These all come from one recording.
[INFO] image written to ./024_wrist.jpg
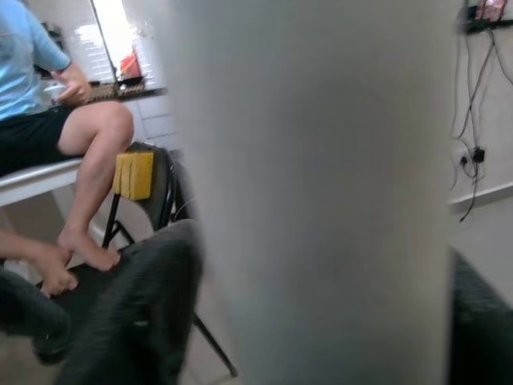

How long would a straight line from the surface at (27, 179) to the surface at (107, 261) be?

approximately 36.2 centimeters

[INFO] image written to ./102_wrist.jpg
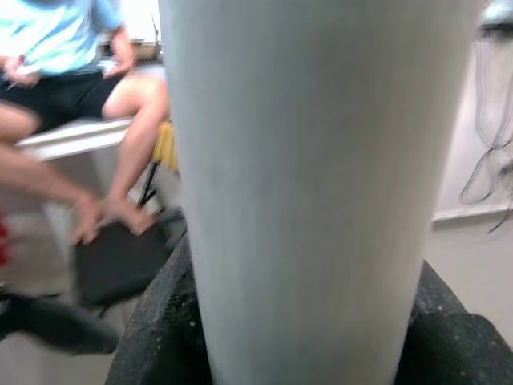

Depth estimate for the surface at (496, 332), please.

approximately 6.1 centimeters

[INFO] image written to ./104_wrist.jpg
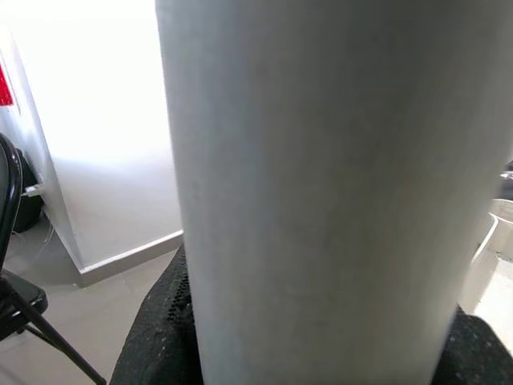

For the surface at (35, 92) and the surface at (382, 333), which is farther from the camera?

the surface at (35, 92)

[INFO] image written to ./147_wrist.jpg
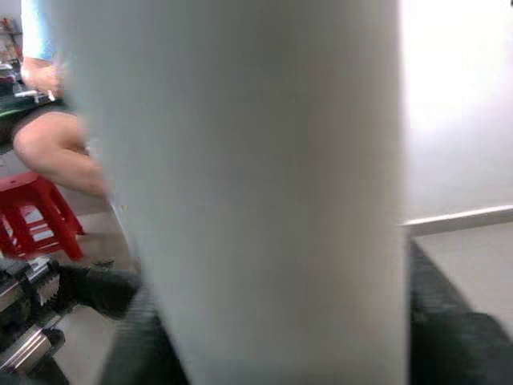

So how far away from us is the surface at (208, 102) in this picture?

approximately 5.3 centimeters

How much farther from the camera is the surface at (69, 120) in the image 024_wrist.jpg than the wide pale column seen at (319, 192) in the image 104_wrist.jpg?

94.1 centimeters

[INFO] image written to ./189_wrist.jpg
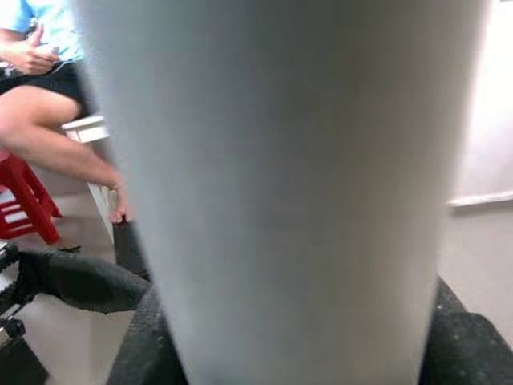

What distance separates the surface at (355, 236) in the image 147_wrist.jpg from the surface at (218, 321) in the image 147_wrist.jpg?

approximately 3.4 centimeters

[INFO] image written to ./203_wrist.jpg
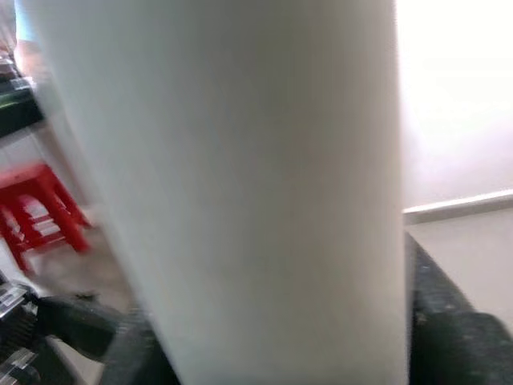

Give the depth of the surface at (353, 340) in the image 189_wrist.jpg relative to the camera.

approximately 6.3 centimeters

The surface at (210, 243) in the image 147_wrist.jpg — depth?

approximately 6.1 centimeters

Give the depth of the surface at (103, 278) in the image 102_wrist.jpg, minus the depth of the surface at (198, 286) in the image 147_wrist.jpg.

78.7 centimeters

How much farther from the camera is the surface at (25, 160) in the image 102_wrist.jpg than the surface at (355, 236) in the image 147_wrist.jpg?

85.8 centimeters

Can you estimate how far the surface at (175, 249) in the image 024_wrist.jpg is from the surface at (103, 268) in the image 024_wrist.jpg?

approximately 97.9 centimeters

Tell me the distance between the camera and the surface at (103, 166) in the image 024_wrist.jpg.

approximately 93.5 centimeters

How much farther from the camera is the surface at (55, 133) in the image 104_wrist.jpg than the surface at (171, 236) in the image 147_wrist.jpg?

92.3 centimeters

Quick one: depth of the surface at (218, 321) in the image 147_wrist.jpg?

approximately 6.8 centimeters

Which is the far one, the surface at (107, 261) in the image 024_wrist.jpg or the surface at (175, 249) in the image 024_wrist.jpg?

the surface at (107, 261) in the image 024_wrist.jpg

